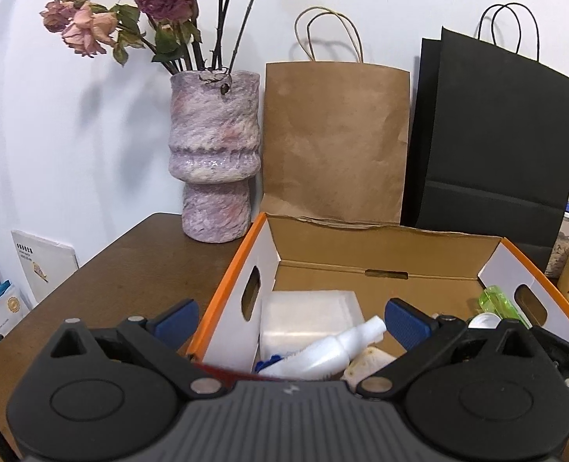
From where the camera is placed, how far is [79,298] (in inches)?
10.84

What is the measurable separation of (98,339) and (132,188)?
54.1 cm

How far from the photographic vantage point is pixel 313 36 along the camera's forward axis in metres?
0.37

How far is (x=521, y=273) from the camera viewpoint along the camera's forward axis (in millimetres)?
260

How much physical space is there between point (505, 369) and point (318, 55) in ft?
1.47

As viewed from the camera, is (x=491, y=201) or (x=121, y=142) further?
(x=121, y=142)

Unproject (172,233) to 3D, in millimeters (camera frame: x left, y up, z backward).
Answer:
(179, -4, -444)

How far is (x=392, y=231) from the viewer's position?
336mm

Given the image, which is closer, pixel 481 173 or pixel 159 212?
pixel 481 173

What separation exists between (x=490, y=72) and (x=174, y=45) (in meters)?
0.41

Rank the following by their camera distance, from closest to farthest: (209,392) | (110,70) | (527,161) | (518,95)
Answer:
(209,392) → (518,95) → (527,161) → (110,70)

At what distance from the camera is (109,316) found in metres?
0.26

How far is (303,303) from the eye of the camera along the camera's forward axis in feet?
0.79

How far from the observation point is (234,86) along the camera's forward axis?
32.5cm

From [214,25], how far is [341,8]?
0.21m

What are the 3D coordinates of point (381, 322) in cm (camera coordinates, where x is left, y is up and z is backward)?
(-7.0, -6.7, -19.7)

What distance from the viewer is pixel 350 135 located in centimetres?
36.5

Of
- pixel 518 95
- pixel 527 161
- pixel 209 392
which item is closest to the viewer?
pixel 209 392

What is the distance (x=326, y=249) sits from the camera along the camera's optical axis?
357 mm

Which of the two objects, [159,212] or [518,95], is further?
[159,212]

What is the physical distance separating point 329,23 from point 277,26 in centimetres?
8.1

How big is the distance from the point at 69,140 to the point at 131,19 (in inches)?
15.13

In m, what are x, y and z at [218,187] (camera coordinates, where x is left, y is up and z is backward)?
(0.090, 0.059, -0.387)
